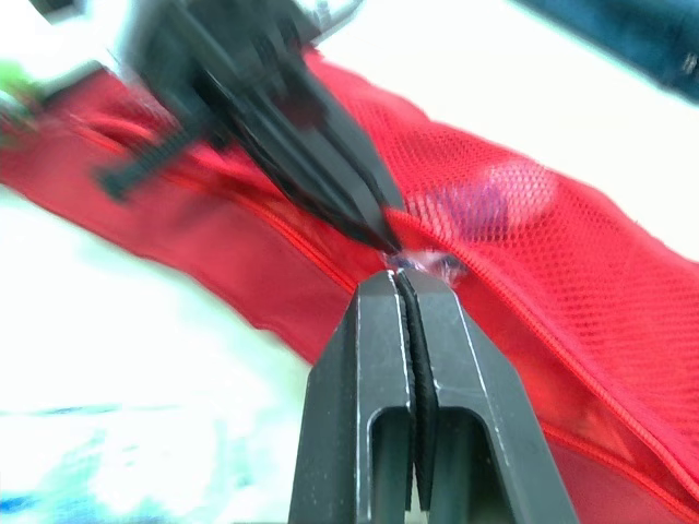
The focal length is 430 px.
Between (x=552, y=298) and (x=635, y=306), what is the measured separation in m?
0.039

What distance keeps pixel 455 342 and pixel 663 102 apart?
1.309 feet

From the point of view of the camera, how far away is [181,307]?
0.564ft

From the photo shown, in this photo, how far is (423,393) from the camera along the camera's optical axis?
6.1 cm

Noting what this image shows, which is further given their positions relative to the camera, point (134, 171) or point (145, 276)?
point (145, 276)

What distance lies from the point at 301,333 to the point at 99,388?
7.2 centimetres

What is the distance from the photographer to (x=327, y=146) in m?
0.147

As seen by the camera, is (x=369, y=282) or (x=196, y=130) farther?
(x=196, y=130)

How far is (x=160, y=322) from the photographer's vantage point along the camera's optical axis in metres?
0.167

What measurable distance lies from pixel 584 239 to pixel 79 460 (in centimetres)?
19.5

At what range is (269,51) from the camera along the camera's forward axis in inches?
5.02

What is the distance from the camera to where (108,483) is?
12.8 cm

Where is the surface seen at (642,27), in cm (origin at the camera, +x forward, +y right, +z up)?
(33.6, 23.5, 18.9)

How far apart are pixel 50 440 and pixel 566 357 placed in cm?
16.2

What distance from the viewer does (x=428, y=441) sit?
60mm

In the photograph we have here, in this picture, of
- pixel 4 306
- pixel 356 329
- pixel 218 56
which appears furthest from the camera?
pixel 4 306

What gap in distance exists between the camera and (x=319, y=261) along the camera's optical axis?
0.157 meters

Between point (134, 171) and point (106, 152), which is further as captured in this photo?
point (106, 152)

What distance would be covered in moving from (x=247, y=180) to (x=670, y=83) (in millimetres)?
365

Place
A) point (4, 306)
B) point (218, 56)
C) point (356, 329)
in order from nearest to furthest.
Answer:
point (356, 329) < point (218, 56) < point (4, 306)

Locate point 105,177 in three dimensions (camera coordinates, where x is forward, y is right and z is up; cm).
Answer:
(13.2, -7.7, 2.7)

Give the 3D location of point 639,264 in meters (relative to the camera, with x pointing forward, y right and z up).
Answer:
(0.170, 0.117, -0.001)

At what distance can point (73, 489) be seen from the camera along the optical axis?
12.5cm
